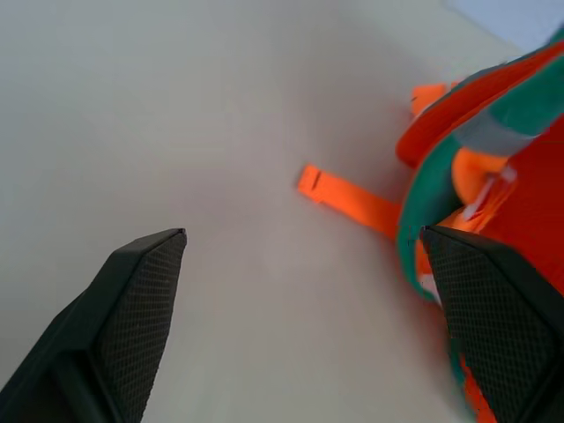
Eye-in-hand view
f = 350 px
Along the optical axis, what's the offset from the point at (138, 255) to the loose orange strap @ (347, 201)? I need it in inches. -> 5.9 inches.
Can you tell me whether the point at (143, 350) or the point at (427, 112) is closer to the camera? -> The point at (143, 350).
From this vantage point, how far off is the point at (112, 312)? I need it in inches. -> 2.4 inches.
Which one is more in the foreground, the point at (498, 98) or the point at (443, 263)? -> The point at (443, 263).
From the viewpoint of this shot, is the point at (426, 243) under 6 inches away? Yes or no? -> Yes.
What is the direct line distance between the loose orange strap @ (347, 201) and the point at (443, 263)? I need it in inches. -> 5.3 inches.
